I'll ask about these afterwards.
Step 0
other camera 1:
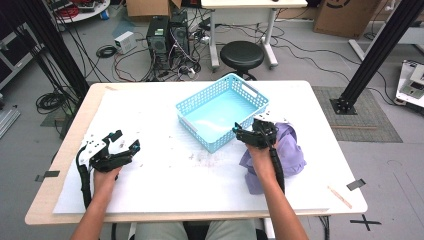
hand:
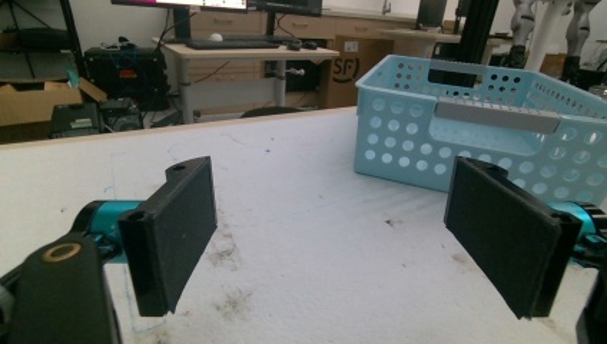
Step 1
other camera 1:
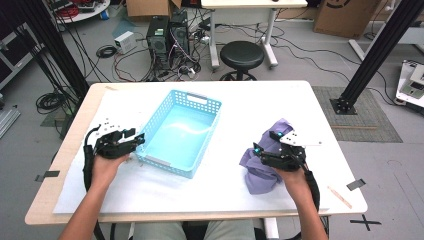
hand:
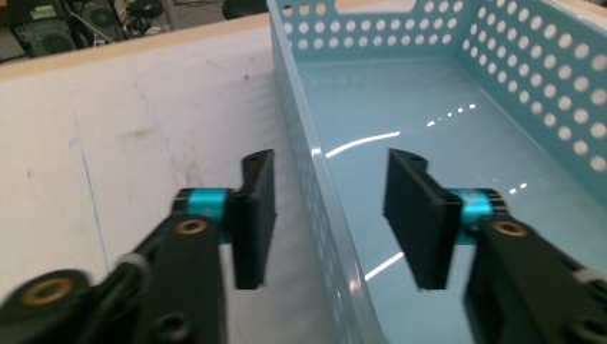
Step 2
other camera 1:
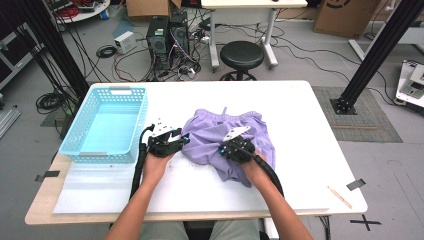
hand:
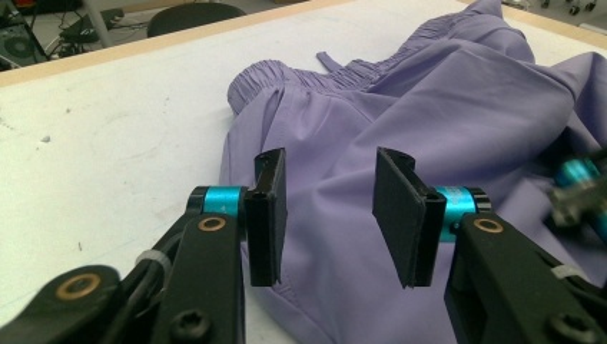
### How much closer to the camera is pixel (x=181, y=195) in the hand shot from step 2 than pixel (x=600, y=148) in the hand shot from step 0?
3.6 centimetres

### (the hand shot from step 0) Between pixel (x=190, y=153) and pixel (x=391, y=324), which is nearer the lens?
pixel (x=391, y=324)

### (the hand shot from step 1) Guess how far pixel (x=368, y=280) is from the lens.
16.9 centimetres

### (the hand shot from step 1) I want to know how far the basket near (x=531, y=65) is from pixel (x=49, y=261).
36.0 centimetres

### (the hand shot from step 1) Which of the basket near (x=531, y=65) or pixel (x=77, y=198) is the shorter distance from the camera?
pixel (x=77, y=198)

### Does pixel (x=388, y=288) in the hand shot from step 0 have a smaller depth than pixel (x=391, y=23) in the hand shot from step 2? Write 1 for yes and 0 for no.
1

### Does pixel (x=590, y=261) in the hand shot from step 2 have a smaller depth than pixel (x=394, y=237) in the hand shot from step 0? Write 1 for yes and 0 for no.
1

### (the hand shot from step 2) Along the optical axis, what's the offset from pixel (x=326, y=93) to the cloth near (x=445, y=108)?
-4.5 centimetres

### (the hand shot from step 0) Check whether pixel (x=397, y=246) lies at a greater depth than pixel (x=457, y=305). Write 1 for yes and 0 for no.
1

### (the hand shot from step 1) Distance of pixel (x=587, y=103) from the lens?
21.4 centimetres

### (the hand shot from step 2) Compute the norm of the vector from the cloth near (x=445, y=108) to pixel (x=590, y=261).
10.5 centimetres

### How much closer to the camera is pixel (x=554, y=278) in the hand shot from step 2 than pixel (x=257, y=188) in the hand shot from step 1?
2.7 centimetres

